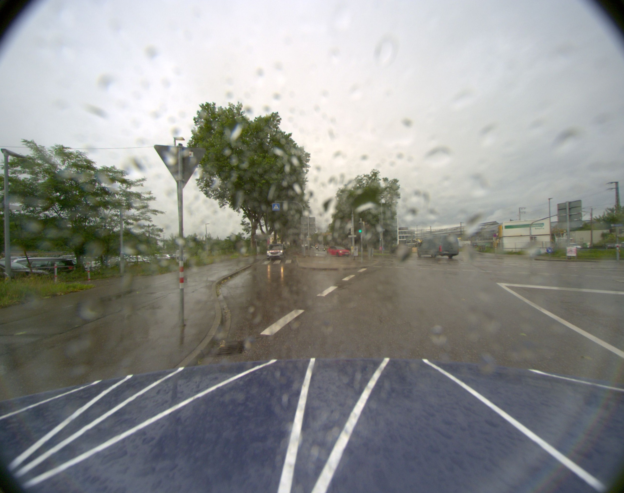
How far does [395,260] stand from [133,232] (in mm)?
20476

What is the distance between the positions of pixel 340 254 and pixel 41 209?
24147 mm

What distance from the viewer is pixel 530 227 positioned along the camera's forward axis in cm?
3908

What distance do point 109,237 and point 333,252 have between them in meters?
22.2

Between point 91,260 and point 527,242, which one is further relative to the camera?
point 527,242

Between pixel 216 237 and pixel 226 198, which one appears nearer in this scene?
pixel 226 198

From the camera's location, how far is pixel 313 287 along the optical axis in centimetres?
850

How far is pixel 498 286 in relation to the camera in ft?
25.5

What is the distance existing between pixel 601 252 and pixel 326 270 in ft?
140

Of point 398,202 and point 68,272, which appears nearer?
point 68,272

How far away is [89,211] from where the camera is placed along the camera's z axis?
11145mm

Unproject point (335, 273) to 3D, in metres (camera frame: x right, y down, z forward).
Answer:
(1.22, 1.37, 12.09)

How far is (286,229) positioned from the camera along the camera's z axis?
78.9m

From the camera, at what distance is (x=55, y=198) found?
1109cm

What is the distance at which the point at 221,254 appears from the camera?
1281 inches

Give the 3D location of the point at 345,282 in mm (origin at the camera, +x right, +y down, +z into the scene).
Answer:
(1377, 1420, 9258)

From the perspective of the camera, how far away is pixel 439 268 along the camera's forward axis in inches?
532

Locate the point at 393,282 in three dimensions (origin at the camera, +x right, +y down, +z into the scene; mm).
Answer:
(3248, 1358, 8886)

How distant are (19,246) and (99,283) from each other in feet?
11.8

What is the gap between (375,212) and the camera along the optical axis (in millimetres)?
54236

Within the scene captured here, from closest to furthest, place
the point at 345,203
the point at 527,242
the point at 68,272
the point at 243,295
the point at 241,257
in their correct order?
the point at 243,295
the point at 68,272
the point at 241,257
the point at 527,242
the point at 345,203

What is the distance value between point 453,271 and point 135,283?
50.0 feet

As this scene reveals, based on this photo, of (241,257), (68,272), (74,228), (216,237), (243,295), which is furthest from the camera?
(216,237)
